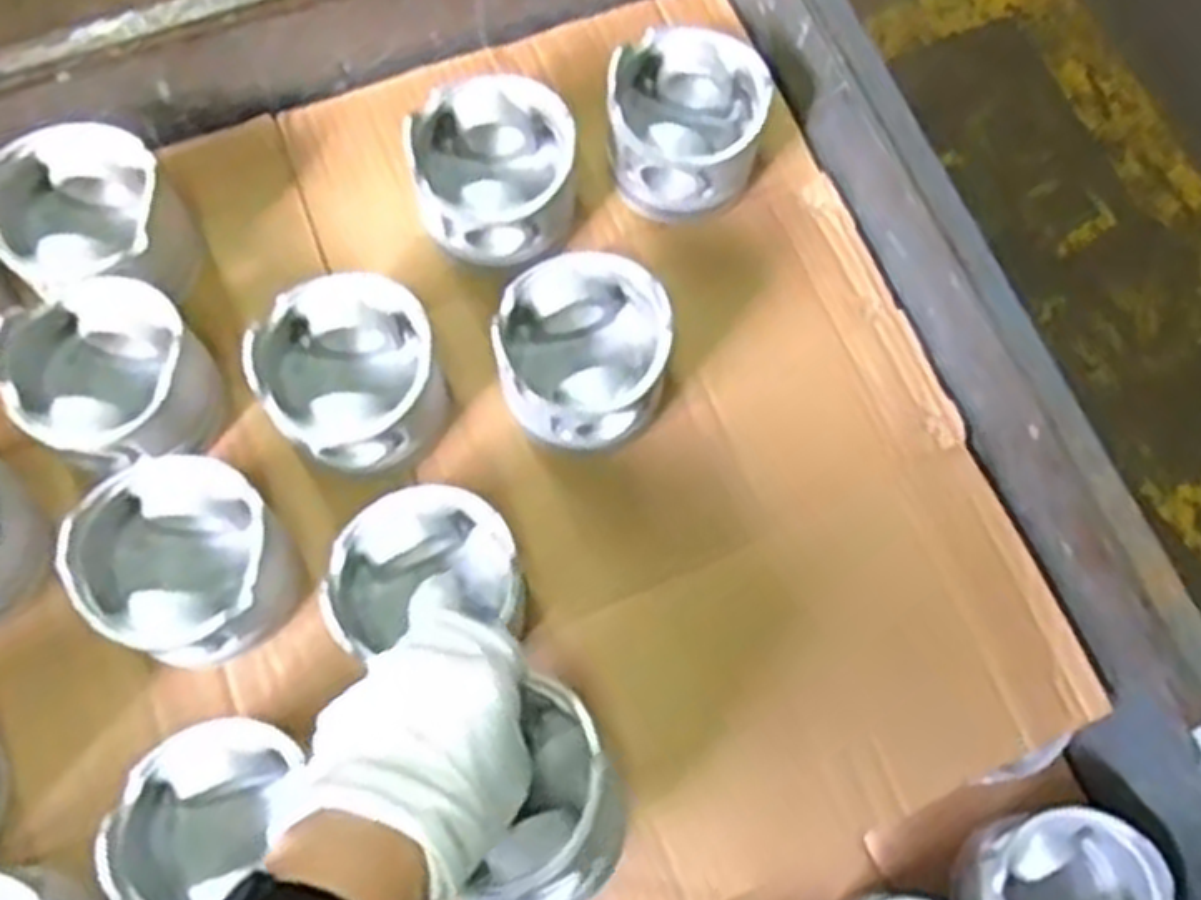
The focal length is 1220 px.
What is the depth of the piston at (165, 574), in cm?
63.0
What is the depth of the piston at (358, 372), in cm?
67.1
